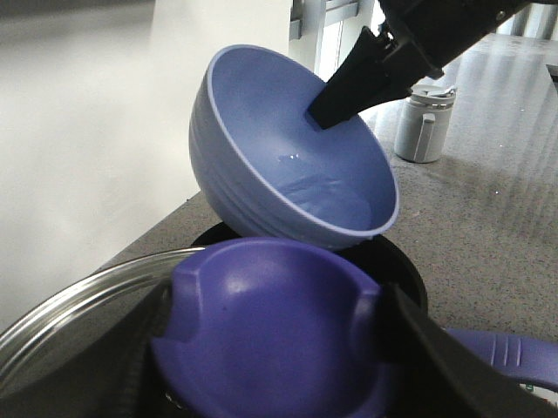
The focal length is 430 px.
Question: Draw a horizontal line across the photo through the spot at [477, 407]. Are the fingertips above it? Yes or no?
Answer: yes

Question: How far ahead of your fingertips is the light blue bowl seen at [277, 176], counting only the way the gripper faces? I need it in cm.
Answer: approx. 20.1 cm

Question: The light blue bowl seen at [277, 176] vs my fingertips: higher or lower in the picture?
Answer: higher

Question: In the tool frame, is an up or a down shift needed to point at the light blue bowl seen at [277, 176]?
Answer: down

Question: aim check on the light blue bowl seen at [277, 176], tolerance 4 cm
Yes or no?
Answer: yes

